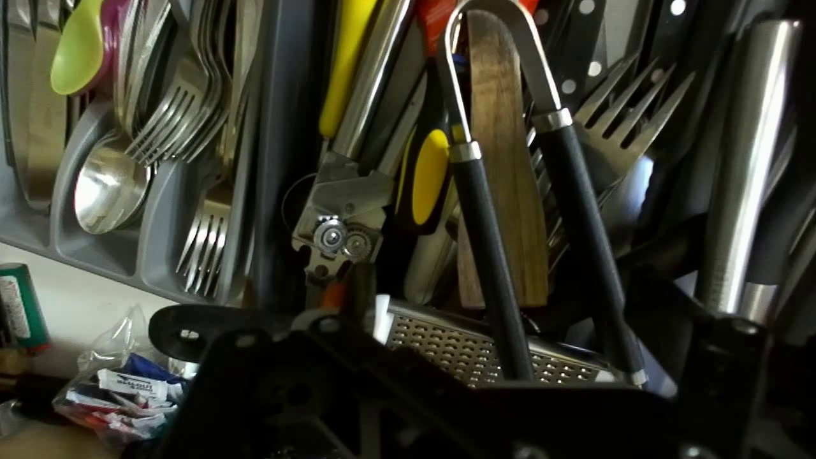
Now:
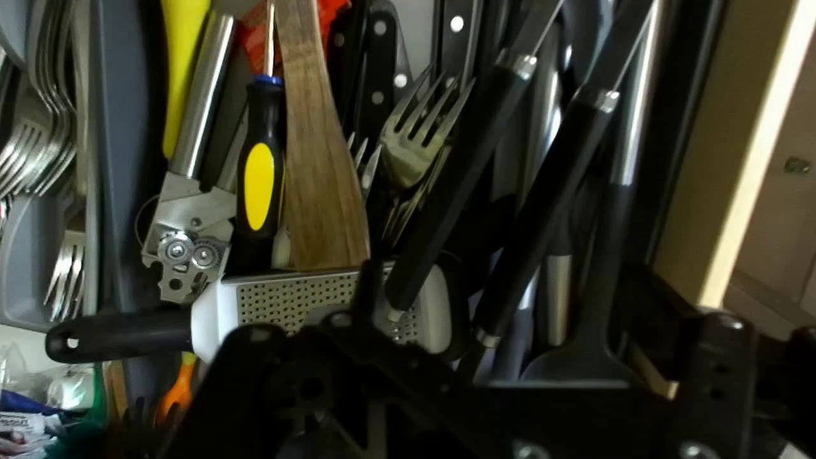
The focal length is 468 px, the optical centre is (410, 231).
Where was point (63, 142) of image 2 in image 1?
[213, 109]
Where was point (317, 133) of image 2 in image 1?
[503, 123]
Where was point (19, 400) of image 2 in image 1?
[146, 365]
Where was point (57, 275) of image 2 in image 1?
[190, 244]
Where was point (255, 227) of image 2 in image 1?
[418, 222]
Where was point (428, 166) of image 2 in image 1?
[623, 170]
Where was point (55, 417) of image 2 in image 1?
[178, 386]
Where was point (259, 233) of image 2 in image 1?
[419, 226]
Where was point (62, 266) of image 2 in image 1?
[196, 235]
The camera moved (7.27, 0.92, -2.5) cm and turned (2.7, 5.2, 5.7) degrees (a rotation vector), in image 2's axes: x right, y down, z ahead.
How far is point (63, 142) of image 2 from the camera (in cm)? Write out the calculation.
Same point in image 1: (213, 109)
Lens distortion: small
Corrected for the turn = (213, 109) rotated by (-2.7, -5.2, -5.7) degrees = (153, 150)
Disparity in x = 153 − 63 = 90 px
Pixels from centre = 153 − 410 = -257 px
Depth = (focal length × move right − pixels from centre × move ahead) ÷ disparity = (468 × 7.27 − (-257) × (-2.5)) ÷ 90 = (3402.36 − 642.5) ÷ 90 = 2759.86 ÷ 90 = 30.7 cm
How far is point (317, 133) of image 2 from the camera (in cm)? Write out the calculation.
Same point in image 1: (503, 123)
Lens distortion: small
Corrected for the turn = (503, 123) rotated by (-2.7, -5.2, -5.7) degrees = (449, 141)
Disparity in x = 449 − 317 = 132 px
Pixels from centre = 449 − 410 = 39 px
Depth = (focal length × move right − pixels from centre × move ahead) ÷ disparity = (468 × 7.27 − 39 × (-2.5)) ÷ 132 = (3402.36 − (-97.5)) ÷ 132 = 3499.86 ÷ 132 = 26.5 cm
